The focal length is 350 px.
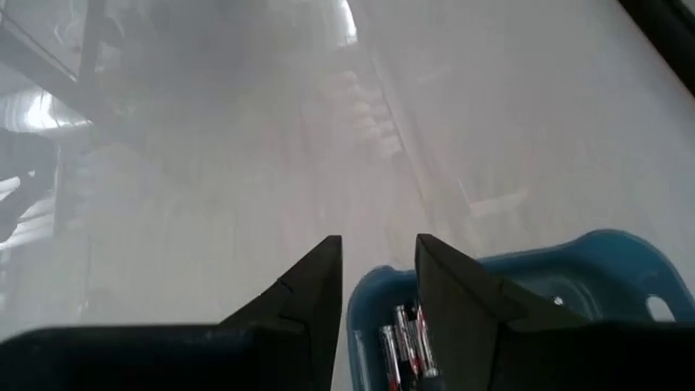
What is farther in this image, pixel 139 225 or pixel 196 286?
pixel 139 225

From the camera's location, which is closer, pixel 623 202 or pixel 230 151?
pixel 623 202

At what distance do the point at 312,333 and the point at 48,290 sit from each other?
0.30 meters

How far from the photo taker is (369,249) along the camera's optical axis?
244mm

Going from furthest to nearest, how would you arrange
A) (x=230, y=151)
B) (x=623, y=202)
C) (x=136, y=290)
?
(x=230, y=151)
(x=136, y=290)
(x=623, y=202)

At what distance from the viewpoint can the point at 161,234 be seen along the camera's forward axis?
0.27 m

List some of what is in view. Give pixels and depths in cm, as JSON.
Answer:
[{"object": "batteries", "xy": [404, 347], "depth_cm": 20.7}, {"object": "blue tray", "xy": [608, 270], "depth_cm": 18.8}]

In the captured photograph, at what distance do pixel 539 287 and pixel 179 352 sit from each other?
227 millimetres

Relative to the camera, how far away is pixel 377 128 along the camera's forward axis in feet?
0.92

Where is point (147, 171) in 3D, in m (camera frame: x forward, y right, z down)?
(0.294, -0.167, -0.020)

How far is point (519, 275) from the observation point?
0.21 metres

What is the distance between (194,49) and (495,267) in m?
0.33

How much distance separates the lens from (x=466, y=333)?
71mm

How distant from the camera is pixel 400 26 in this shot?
0.32 metres

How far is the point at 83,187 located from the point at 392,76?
27.9cm

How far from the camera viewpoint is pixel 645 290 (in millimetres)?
173

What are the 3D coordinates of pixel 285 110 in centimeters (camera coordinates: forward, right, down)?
(30.0, -5.2, -7.2)

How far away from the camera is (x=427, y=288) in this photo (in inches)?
3.62
